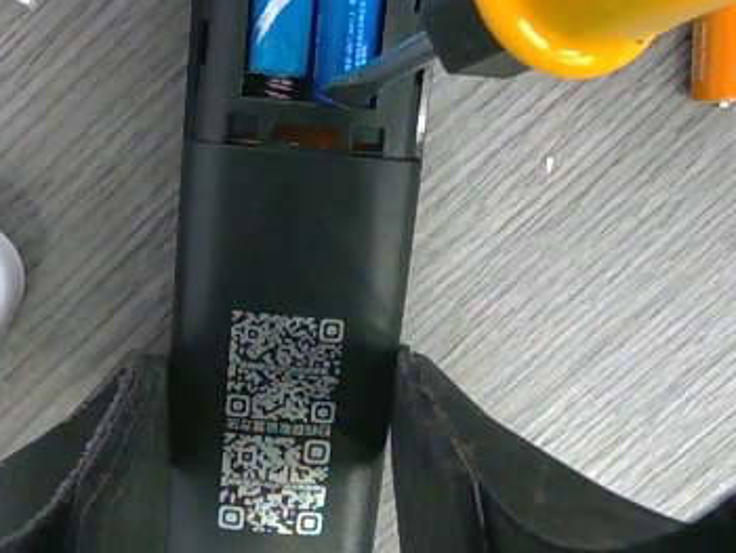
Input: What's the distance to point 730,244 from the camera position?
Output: 16.7 cm
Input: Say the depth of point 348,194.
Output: 13.1 cm
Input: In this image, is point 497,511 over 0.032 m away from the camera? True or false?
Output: True
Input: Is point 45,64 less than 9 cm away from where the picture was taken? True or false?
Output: False
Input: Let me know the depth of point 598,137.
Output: 15.6 cm
